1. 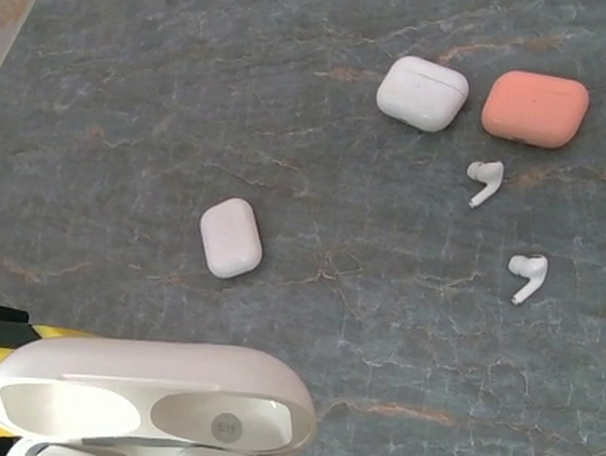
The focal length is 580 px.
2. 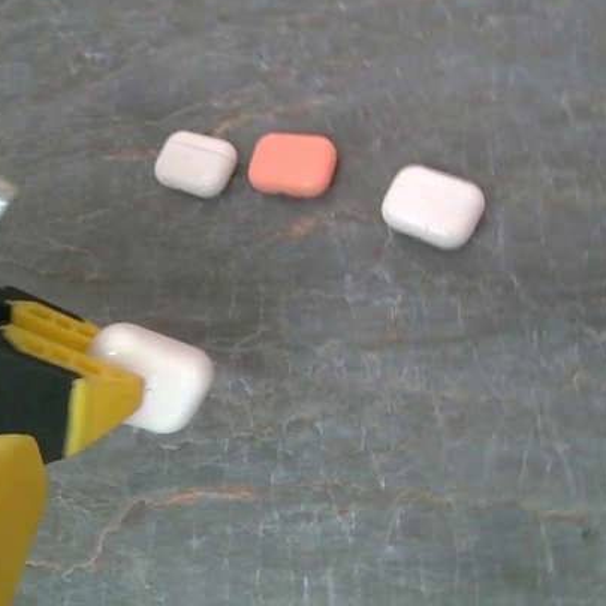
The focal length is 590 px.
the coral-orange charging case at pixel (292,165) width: 6 cm
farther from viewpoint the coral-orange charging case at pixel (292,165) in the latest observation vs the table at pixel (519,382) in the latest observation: the coral-orange charging case
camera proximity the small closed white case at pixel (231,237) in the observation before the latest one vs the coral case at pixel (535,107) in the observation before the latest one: the coral case
